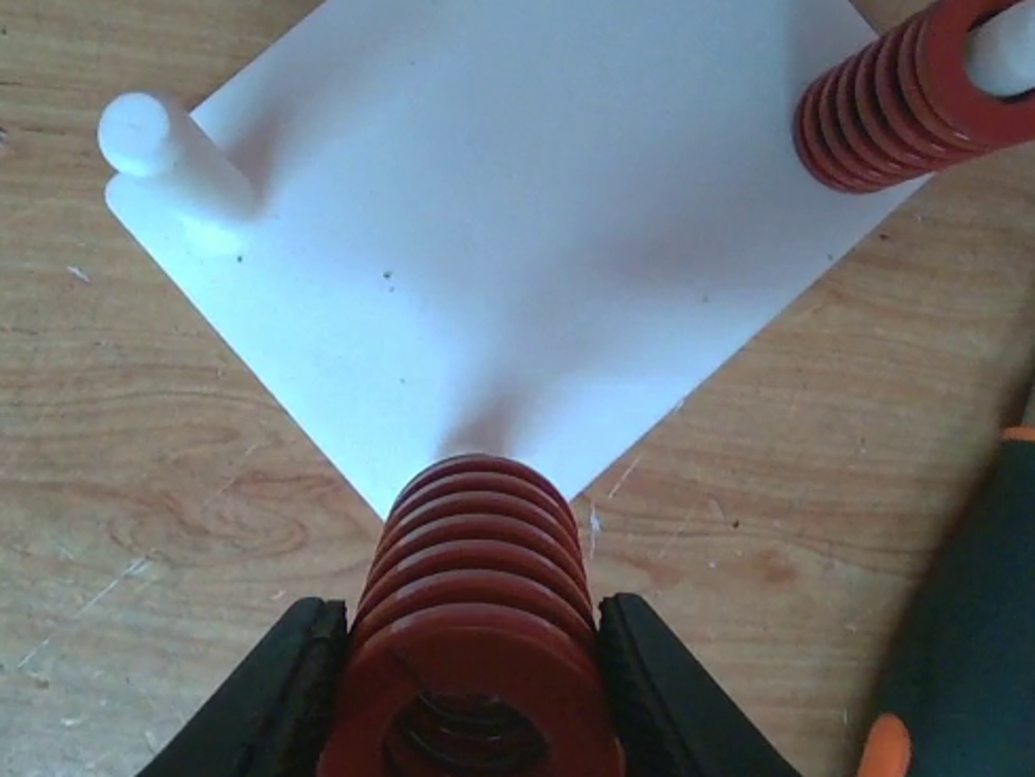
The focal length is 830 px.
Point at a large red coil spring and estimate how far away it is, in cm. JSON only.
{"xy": [470, 748], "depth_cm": 8.7}
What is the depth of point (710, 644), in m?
0.202
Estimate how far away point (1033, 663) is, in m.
0.174
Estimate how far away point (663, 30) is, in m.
0.187
